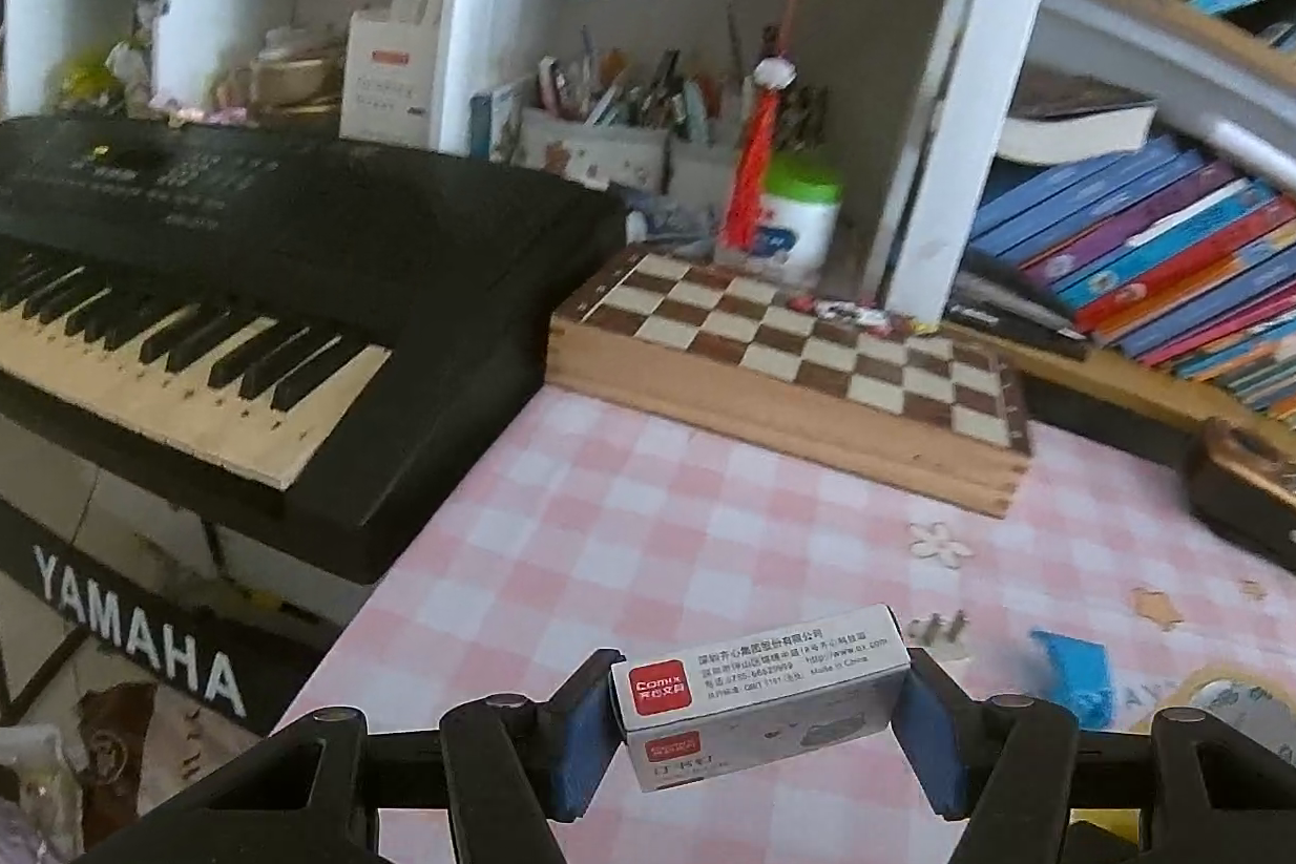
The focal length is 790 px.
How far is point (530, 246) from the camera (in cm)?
48.8
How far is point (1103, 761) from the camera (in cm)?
9.0
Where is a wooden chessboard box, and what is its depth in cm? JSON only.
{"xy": [706, 348], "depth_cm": 44.1}
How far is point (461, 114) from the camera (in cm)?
61.1
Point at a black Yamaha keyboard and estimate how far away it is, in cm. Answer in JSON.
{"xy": [286, 333], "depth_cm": 41.2}
